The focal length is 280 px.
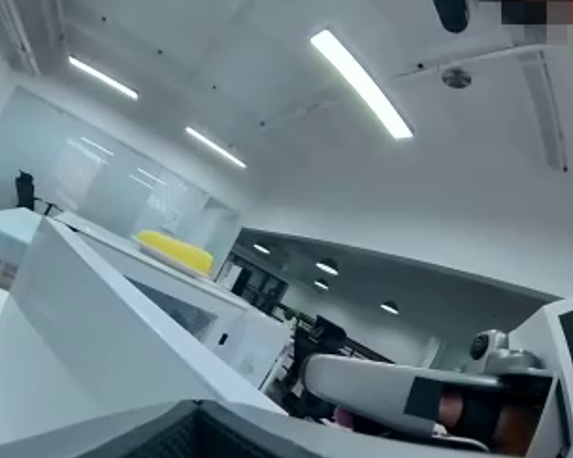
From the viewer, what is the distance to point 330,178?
4.80m

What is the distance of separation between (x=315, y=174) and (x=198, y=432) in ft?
16.78

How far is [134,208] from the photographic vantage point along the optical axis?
192.09 inches

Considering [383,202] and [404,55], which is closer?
[404,55]

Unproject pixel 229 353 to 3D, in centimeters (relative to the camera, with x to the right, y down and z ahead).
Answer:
(-9.1, 21.5, 45.6)

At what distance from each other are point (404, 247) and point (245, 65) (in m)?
3.24

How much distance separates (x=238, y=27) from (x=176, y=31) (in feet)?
3.57

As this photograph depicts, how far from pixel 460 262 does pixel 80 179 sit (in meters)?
5.81

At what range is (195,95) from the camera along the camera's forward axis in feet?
15.95

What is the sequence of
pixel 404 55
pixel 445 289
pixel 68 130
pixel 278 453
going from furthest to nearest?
1. pixel 445 289
2. pixel 68 130
3. pixel 404 55
4. pixel 278 453

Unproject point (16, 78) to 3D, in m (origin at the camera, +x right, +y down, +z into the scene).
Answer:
(-4.656, -3.073, 3.451)

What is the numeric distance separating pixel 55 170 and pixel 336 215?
4.88 metres

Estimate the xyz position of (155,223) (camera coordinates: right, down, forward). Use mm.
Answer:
(-2507, -154, 5129)

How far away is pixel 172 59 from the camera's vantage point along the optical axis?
428.9 cm

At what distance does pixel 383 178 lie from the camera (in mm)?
4093

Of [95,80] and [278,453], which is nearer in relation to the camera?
[278,453]

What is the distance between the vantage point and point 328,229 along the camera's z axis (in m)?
4.43

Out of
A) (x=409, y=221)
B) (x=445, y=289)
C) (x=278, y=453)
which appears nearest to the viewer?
(x=278, y=453)

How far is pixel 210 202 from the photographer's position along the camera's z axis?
5895 mm

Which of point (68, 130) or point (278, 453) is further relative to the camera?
point (68, 130)

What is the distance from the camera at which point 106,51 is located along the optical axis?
13.985 feet

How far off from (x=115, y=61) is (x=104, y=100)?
2.638 ft

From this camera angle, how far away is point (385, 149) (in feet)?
13.71
